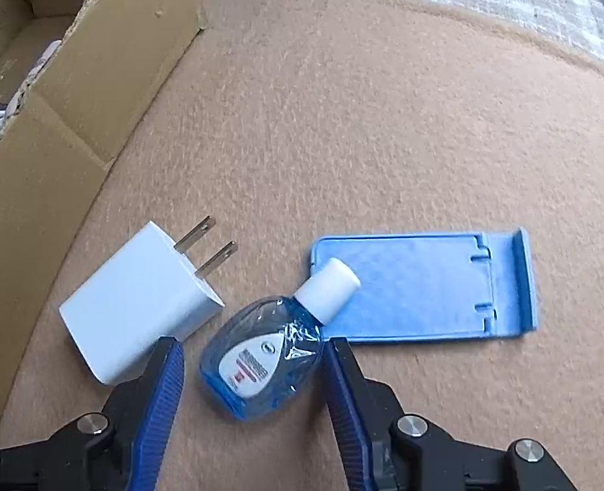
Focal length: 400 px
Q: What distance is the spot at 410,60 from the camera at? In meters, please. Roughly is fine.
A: 0.17 metres
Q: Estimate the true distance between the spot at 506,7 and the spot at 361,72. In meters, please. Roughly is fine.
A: 0.11 metres
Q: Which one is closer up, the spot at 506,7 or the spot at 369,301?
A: The spot at 369,301
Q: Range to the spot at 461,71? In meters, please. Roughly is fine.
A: 0.16 metres
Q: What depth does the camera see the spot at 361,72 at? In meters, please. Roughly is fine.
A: 0.17 metres
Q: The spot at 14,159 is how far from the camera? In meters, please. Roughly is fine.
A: 0.10 metres
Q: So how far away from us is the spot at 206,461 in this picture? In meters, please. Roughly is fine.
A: 0.12 metres
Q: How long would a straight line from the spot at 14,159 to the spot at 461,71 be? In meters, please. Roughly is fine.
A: 0.18 metres
